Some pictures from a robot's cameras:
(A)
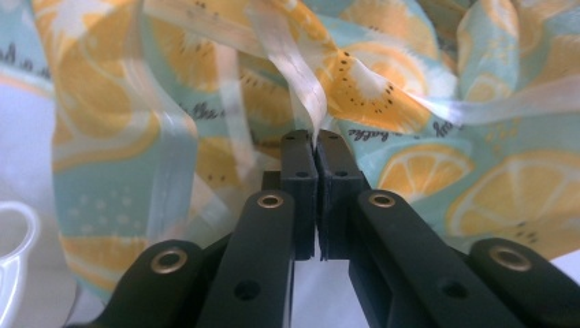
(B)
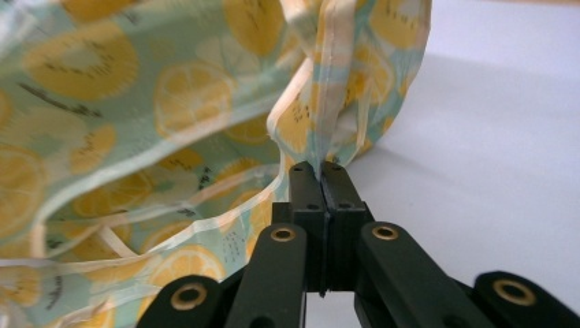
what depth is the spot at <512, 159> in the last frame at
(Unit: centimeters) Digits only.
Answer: 19.1
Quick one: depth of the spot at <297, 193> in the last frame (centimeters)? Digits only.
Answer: 8.7
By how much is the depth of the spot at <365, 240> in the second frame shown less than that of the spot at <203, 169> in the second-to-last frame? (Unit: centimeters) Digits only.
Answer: 4.4
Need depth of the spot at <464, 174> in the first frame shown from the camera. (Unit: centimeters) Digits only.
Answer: 13.6
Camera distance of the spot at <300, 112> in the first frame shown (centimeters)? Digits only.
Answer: 12.3
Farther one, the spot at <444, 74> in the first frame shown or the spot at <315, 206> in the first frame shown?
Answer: spot at <444, 74> in the first frame shown
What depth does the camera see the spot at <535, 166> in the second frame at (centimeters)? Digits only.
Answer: 18.5
